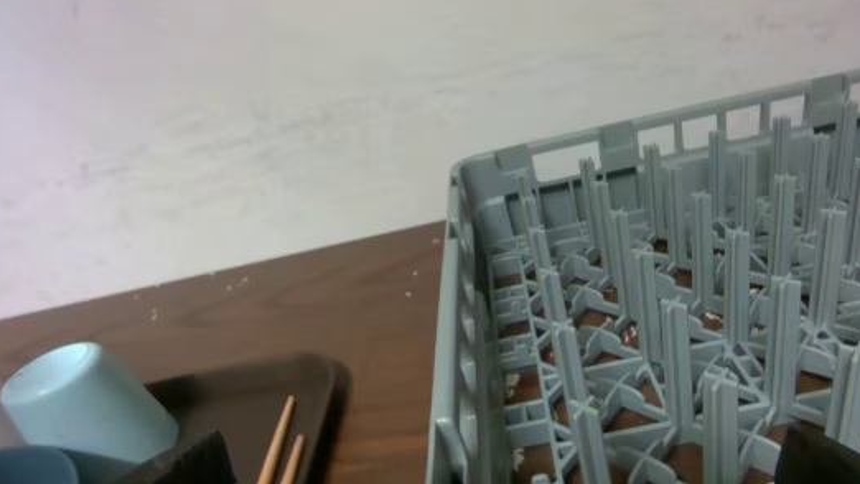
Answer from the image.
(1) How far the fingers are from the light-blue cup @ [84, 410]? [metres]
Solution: 0.350 m
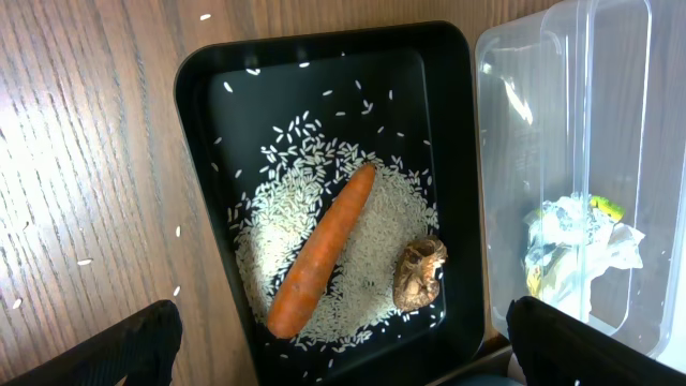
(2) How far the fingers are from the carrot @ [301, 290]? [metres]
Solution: 0.145 m
